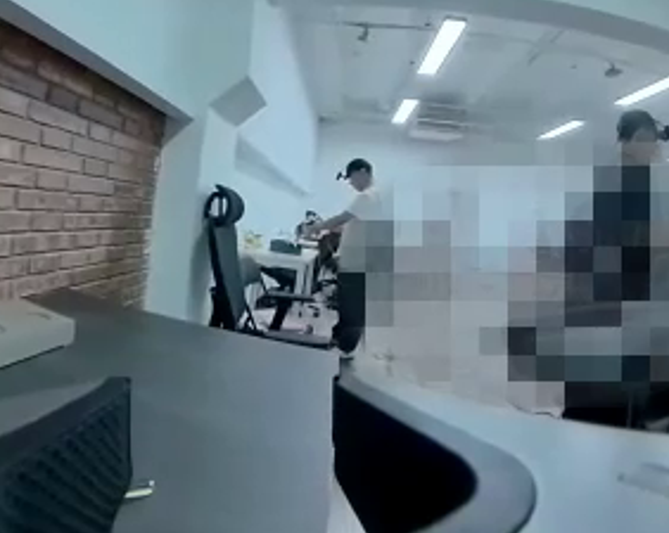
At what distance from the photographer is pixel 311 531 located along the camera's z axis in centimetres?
34.2

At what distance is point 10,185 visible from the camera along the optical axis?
594 millimetres

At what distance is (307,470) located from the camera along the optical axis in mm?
441

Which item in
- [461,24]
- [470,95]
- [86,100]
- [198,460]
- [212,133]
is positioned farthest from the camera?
[470,95]

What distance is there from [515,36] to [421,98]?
1593mm

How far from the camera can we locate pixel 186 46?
110.5 cm

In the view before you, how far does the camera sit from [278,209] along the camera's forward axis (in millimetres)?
4025

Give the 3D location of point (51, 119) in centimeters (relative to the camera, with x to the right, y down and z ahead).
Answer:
(-71.6, -37.2, 67.7)

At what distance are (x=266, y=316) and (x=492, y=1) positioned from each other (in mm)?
1922

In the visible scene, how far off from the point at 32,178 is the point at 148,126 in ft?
1.982

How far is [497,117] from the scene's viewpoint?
4500 millimetres

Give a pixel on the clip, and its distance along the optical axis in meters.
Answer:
(138,491), 0.315 meters

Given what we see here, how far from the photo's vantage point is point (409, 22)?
292.9cm

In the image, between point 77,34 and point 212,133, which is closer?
point 77,34

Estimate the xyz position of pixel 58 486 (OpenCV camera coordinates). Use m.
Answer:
(-0.063, 0.058, 0.065)

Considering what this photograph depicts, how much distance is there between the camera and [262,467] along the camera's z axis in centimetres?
42.2

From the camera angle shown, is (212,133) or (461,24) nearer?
(212,133)

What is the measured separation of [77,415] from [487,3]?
1930 mm
